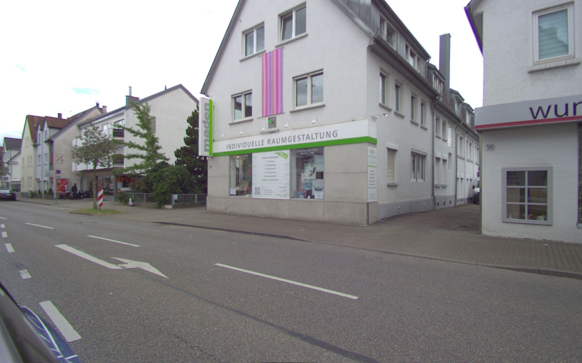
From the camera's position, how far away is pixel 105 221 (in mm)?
14520

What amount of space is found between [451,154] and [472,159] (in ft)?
30.9

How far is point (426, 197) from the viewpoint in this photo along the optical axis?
17.0 meters

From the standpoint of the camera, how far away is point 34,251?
23.2 feet

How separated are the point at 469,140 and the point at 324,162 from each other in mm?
22146

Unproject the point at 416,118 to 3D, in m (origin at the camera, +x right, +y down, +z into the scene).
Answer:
(6.81, -3.15, 15.89)

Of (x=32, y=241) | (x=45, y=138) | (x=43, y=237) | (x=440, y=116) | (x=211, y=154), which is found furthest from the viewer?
(x=45, y=138)

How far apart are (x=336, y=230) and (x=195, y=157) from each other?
15.1 meters

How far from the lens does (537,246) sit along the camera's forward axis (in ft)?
23.2

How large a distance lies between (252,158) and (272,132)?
2.93m

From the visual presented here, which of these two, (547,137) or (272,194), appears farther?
(272,194)

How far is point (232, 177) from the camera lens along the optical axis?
16145mm

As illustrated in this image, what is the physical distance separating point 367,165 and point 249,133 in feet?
21.4

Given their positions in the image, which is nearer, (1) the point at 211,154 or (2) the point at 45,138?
(1) the point at 211,154

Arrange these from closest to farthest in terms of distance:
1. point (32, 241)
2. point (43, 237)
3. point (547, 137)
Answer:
point (547, 137), point (32, 241), point (43, 237)

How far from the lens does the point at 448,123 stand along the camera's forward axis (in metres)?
21.1

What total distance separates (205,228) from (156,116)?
2523cm

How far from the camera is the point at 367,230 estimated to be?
32.6 ft

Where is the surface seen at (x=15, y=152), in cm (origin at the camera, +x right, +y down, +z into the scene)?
(-5155, -511, 5754)

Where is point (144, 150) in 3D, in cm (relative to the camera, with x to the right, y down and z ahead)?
(-1272, -259, 2708)

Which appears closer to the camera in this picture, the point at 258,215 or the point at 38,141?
the point at 258,215

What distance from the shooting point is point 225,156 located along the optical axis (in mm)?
16159

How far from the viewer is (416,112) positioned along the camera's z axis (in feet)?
52.1
